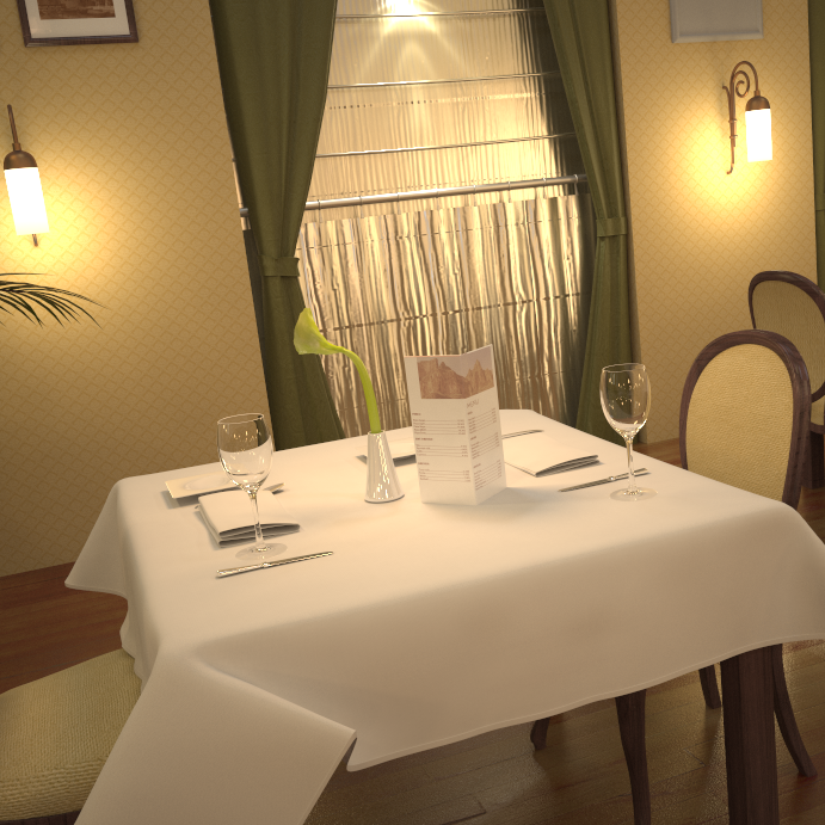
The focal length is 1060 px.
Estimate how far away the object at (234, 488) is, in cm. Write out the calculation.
Opposite edges: (199, 496), (282, 485)
True size: about 16.7 cm
Size in the image = sqrt((282 - 199)^2 + (496 - 485)^2) = 84 px
Distance = focal length * true size / size in the image = 1060 * 16.7 / 84 = 210.7 cm
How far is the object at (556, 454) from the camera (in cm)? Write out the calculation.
Opposite edges: (502, 443), (597, 460)
True size: about 20.0 cm
Size in the image = sqrt((597 - 502)^2 + (460 - 443)^2) = 97 px
Distance = focal length * true size / size in the image = 1060 * 20.0 / 97 = 218.6 cm
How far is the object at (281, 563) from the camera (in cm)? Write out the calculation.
Opposite edges: (216, 574), (331, 553)
True size: about 18.7 cm
Size in the image = sqrt((331 - 216)^2 + (574 - 553)^2) = 117 px
Distance = focal length * true size / size in the image = 1060 * 18.7 / 117 = 169.4 cm
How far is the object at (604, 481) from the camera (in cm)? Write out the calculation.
Opposite edges: (560, 489), (648, 471)
True size: about 16.6 cm
Size in the image = sqrt((648 - 560)^2 + (489 - 471)^2) = 90 px
Distance = focal length * true size / size in the image = 1060 * 16.6 / 90 = 195.5 cm
